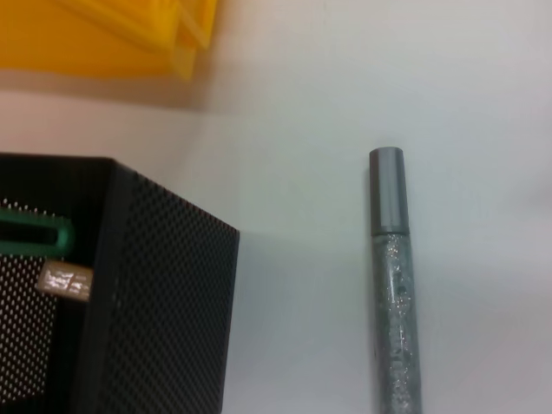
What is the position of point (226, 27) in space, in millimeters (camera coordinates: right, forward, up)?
(-21, 227, 77)

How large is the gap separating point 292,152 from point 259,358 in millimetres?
81

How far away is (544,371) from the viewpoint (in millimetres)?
180

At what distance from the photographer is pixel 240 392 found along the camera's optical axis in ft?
0.65

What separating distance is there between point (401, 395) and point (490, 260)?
0.06 meters

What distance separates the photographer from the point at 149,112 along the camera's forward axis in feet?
0.74

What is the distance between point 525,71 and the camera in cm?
20.1

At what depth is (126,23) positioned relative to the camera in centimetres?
16.6

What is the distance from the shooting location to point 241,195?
0.21m

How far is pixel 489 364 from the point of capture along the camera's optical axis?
184 millimetres

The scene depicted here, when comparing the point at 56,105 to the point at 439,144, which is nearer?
the point at 439,144

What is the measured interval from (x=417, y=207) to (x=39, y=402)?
163 millimetres

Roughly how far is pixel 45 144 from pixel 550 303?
20.9 cm

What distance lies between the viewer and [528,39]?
0.665ft

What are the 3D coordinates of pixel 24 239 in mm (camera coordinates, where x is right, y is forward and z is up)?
(-88, 186, -12)

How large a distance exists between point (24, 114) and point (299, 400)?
6.70 inches

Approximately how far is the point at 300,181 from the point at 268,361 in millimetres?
70

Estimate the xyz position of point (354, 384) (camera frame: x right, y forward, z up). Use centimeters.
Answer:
(2.8, 19.1, -6.4)

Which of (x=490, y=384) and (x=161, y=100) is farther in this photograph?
(x=161, y=100)

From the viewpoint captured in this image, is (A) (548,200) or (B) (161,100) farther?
(B) (161,100)

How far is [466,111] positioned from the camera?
20.2 centimetres
